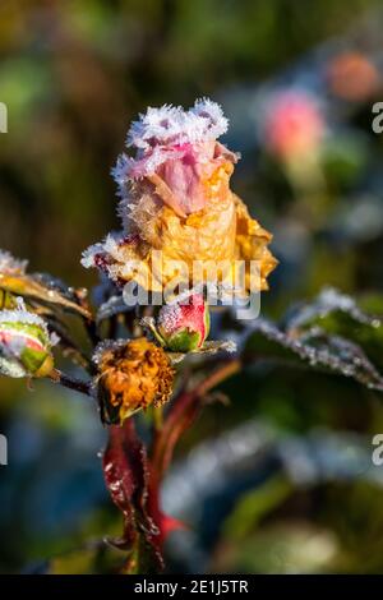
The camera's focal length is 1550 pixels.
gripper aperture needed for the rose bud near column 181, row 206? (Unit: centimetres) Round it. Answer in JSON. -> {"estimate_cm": 4}
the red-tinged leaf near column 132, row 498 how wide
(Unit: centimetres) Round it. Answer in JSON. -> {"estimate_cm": 1}
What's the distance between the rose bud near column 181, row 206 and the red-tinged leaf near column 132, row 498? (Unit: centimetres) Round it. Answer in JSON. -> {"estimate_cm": 7}
